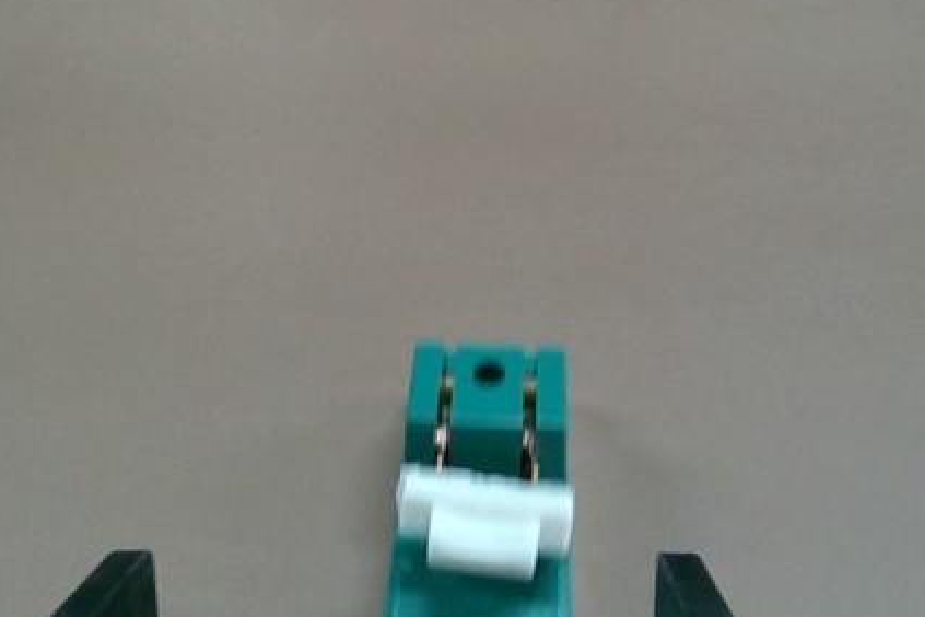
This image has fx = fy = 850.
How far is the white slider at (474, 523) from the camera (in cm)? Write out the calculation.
Physical size ≈ 3.7 cm
Edges: (399, 512), (570, 537)
Apparent size = sqrt((570 - 399)^2 + (537 - 512)^2) = 173 px
Depth = focal length * physical size / apparent size = 850 * 3.7 / 173 = 18.2 cm
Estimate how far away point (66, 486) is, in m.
0.251
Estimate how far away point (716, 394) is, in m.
0.277
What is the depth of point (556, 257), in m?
0.326
